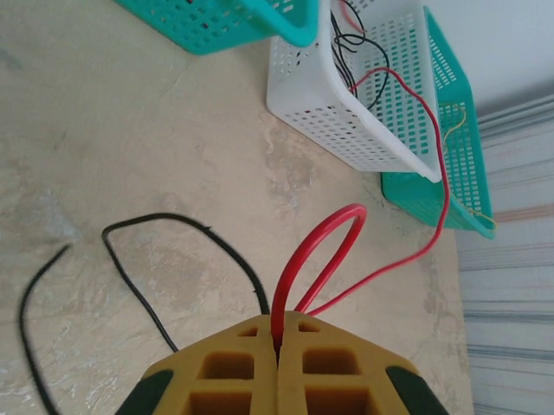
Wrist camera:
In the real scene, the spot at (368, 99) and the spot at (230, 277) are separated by 14 inches, point to point.
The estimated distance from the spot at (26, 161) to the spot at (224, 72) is 8 inches.
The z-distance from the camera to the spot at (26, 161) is 8 inches.
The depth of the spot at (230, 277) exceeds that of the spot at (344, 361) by 8 inches.
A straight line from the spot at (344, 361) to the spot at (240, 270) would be 9 inches long.
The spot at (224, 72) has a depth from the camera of 13 inches.
